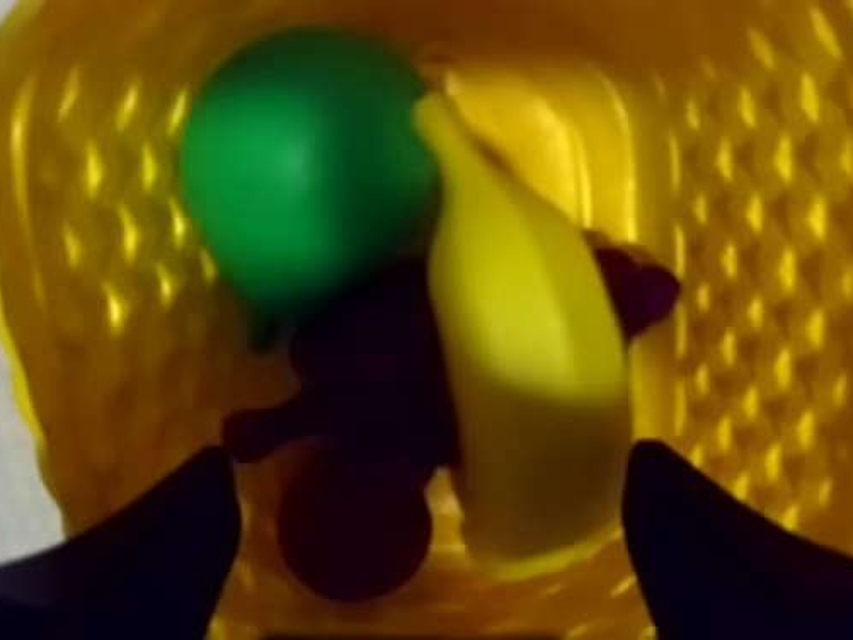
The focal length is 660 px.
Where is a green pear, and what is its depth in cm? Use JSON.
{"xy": [303, 160], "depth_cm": 12.9}
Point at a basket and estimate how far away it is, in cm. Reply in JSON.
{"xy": [768, 205], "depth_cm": 16.3}
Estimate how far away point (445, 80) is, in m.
0.186
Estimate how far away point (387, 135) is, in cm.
13.4
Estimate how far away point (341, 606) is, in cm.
19.7
